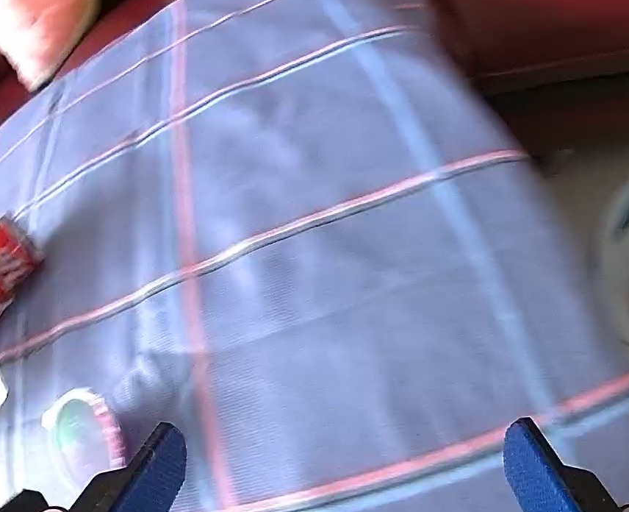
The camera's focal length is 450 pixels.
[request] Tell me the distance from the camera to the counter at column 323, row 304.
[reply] 23.7 centimeters
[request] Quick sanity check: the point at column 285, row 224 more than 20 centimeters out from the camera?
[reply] yes
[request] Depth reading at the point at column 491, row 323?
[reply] 20.3 centimeters
